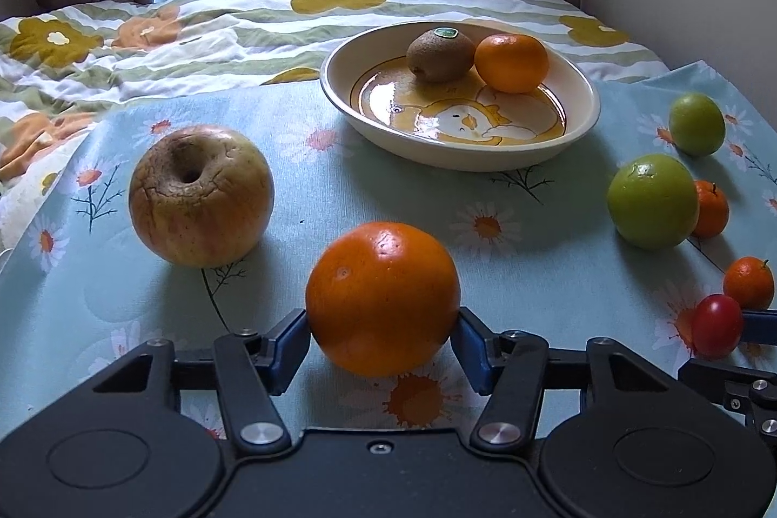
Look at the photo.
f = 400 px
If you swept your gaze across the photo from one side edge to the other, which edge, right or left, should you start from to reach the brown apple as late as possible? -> right
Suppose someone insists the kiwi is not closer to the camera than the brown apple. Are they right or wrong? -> right
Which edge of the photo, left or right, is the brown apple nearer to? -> left
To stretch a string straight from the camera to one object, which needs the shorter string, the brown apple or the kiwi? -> the brown apple
